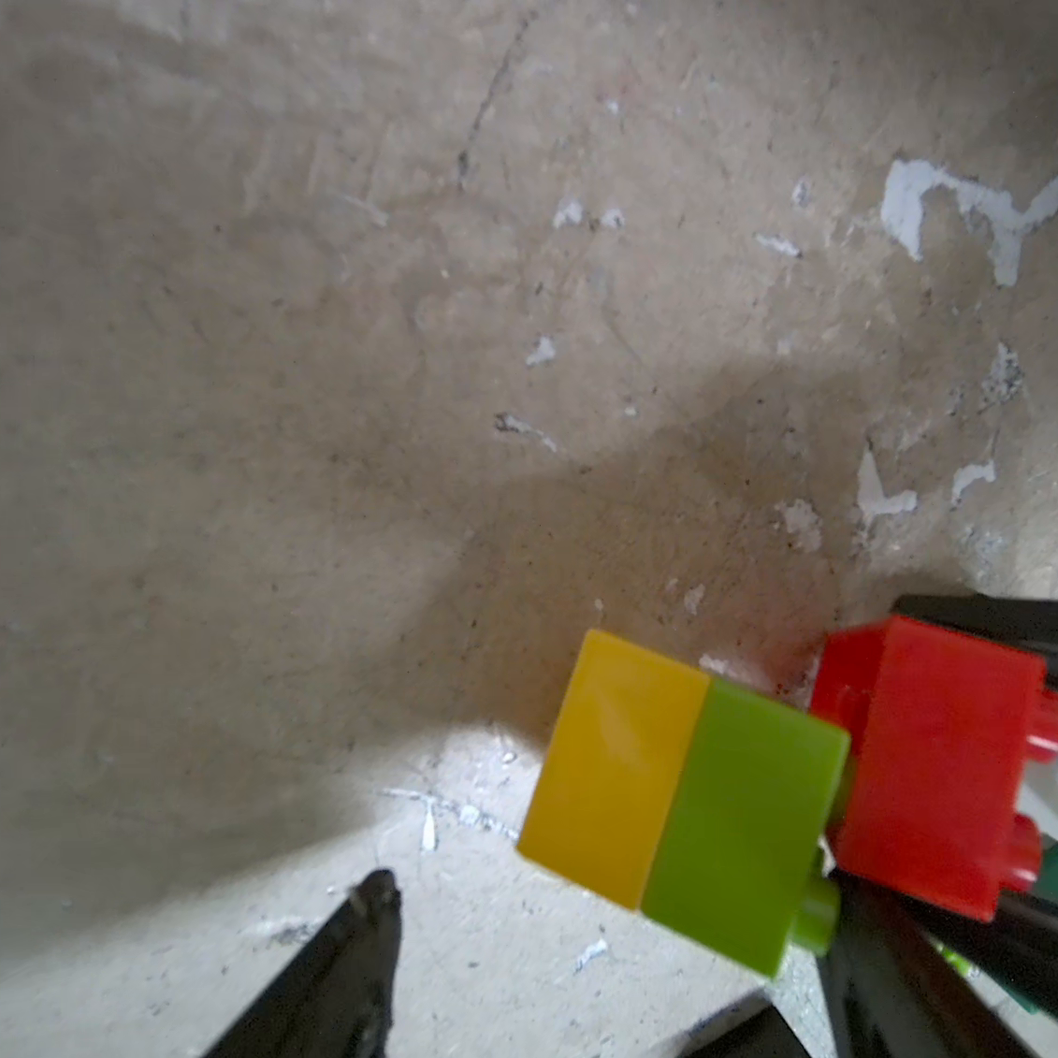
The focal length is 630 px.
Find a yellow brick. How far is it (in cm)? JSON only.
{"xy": [632, 703], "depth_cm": 8.8}
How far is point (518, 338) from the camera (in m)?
0.100
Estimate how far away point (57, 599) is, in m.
0.082
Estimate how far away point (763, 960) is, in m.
0.081
